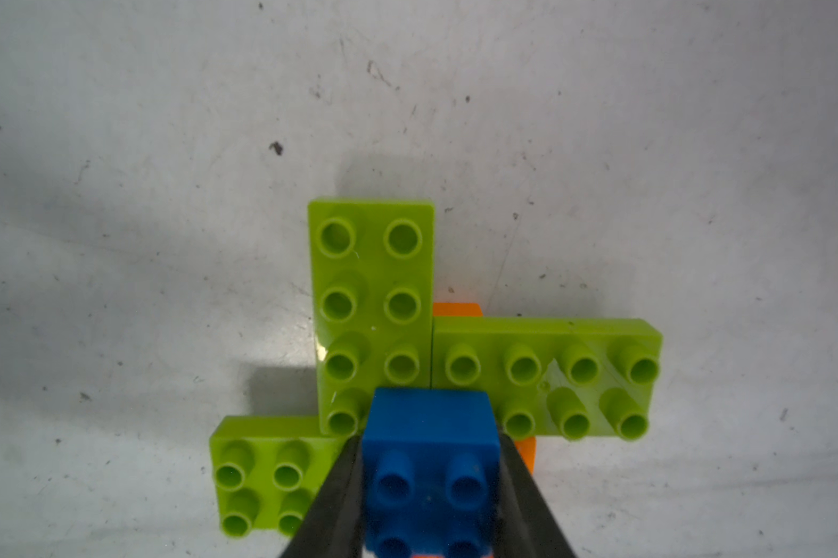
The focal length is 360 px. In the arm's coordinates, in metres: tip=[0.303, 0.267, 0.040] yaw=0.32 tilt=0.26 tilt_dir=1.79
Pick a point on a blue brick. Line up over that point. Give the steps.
Blue brick: pixel (429, 419)
Going straight down, the gripper lands at: (435, 456)
Offset right in the picture ~ -0.002 m
Offset up in the picture ~ 0.016 m
Picture right, in the arm's axes = (cos(yaw), sin(yaw)) = (cos(0.32), sin(0.32)) = (0.949, 0.315)
Picture up, in the arm's axes = (-sin(yaw), cos(yaw)) = (-0.315, 0.949)
Move = offset right * picture right + offset up * picture up = -0.002 * (0.949, 0.315) + 0.016 * (-0.315, 0.949) = (-0.007, 0.015) m
Goal = tip + move = (0.303, 0.267) + (-0.007, 0.015) = (0.296, 0.282) m
Length of the move = sqrt((-0.007)**2 + 0.015**2) = 0.017 m
Lined up to begin with (within 0.02 m)? 0.017 < 0.02, so yes
